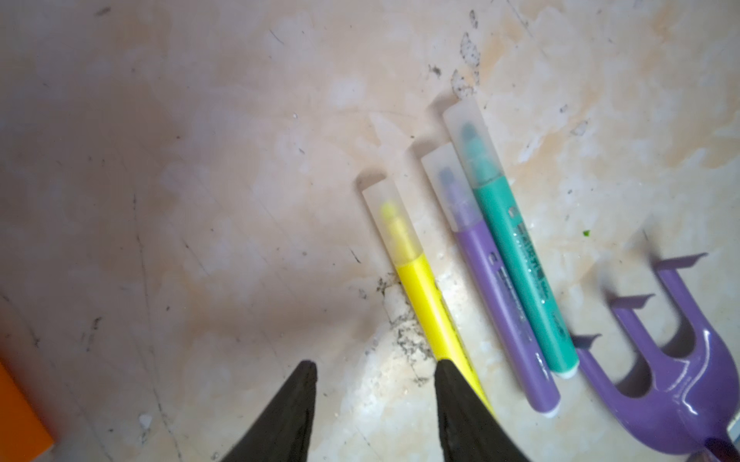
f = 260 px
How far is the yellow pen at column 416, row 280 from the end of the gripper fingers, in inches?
Around 1.6in.

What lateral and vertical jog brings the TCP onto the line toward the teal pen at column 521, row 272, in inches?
Right 2.7in, up 0.7in.

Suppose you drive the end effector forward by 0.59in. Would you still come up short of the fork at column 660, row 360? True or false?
True.

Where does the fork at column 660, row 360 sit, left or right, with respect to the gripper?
Right.

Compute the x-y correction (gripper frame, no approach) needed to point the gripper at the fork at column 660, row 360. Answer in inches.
Right 6.0in, down 1.3in.

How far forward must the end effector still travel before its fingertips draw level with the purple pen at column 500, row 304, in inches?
Around 1.2in.

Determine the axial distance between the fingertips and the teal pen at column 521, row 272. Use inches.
Around 1.5in.

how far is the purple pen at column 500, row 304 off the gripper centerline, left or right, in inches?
Right 2.3in.

